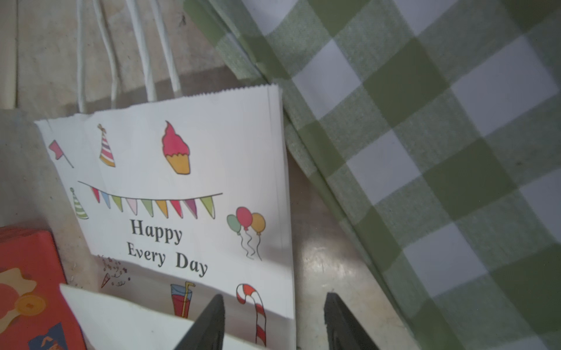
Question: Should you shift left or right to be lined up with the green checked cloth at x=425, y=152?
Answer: right

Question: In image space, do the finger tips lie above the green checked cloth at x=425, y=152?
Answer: no

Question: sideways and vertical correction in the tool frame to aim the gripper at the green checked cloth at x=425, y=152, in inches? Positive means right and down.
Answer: (2.4, -2.5)

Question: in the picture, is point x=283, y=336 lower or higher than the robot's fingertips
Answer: lower

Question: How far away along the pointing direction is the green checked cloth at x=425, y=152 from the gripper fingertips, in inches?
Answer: 0.7

